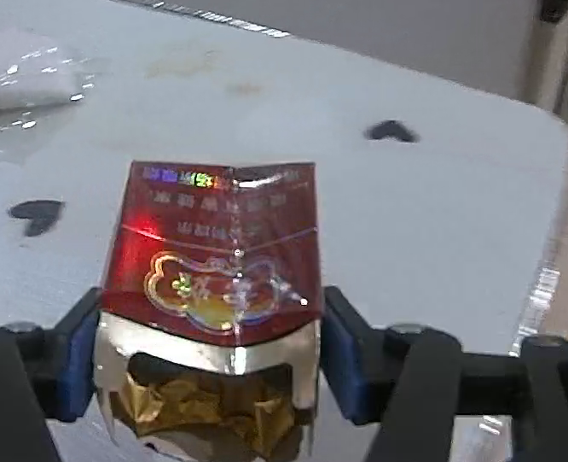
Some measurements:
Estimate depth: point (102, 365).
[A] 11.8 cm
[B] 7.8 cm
A
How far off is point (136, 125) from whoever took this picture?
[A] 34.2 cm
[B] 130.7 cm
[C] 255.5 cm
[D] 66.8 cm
A
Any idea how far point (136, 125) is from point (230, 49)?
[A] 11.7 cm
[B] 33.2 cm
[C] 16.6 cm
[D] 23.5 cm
A
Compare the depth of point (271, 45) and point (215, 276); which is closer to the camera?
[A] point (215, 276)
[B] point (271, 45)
A
